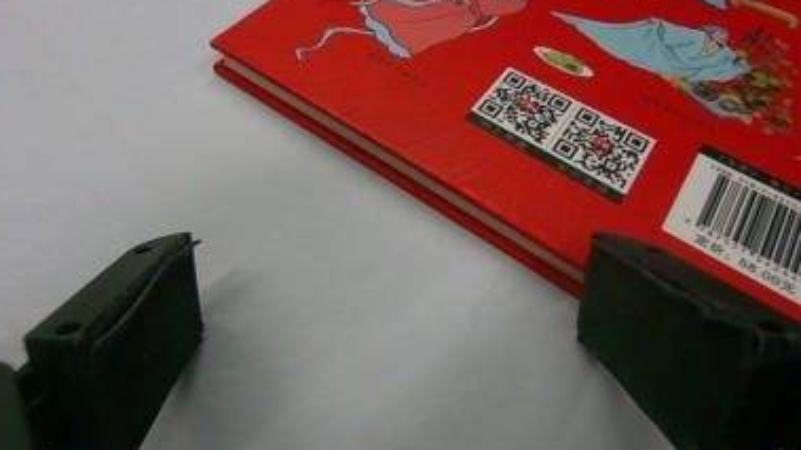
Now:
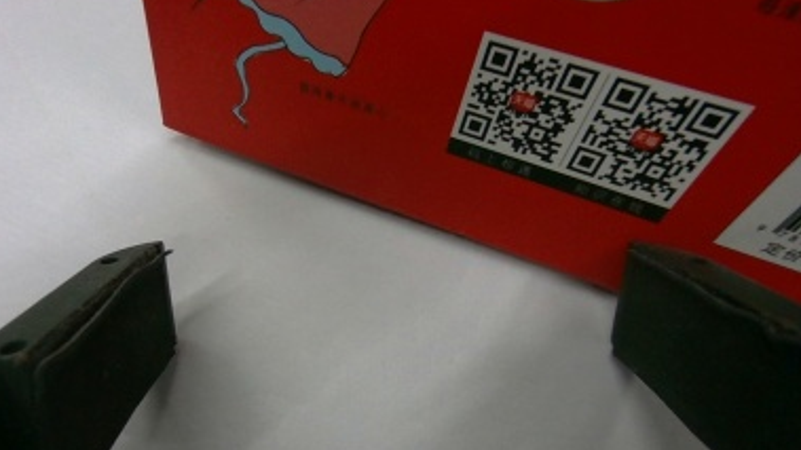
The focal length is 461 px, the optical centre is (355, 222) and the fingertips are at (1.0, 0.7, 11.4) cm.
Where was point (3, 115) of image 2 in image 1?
[37, 89]
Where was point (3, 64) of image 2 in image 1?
[29, 43]
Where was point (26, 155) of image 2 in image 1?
[65, 126]
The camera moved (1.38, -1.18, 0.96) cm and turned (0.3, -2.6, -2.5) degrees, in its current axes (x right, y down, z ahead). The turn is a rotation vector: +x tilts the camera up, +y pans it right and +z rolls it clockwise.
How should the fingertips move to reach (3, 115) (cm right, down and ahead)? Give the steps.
Match in image 1: (37, 89)
Lens distortion: small
With the camera's turn undone = (37, 89) rotated by (-0.3, 2.6, 2.5) degrees = (73, 83)
Shift in x = 73 - 3 = 70 px
Pixels from centre = 73 - 355 = -282 px
Depth = (focal length * move right - pixels from centre * move ahead) / shift = (461 * 1.38 - (-282) * 0.96) / 70 = (636.18 - (-270.72)) / 70 = 906.9 / 70 = 13.0 cm
Right of the camera: about -10.1 cm
Down from the camera: about -3.1 cm
From the fingertips = (right, down, depth) - fingertips = (-10.1, -3.1, 13.0) - (1.0, 0.7, 11.4) = (-11.1, -3.8, 1.6) cm
Between the fingers? no
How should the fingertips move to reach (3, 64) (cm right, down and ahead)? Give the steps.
Match in image 1: (29, 43)
Lens distortion: small
With the camera's turn undone = (29, 43) rotated by (-0.3, 2.6, 2.5) degrees = (68, 38)
Shift in x = 68 - 3 = 65 px
Pixels from centre = 68 - 355 = -287 px
Depth = (focal length * move right - pixels from centre * move ahead) / shift = (461 * 1.38 - (-287) * 0.96) / 65 = (636.18 - (-275.52)) / 65 = 911.7 / 65 = 14.0 cm
Right of the camera = (x - centre x) * depth / focal length = (3 - 355) * 14.0 / 461 = -10.7 cm
Down from the camera = (y - centre y) * depth / focal length = (64 - 222) * 14.0 / 461 = -4.8 cm
From the fingertips = (right, down, depth) - fingertips = (-10.7, -4.8, 14.0) - (1.0, 0.7, 11.4) = (-11.7, -5.5, 2.6) cm
Between the fingers? no
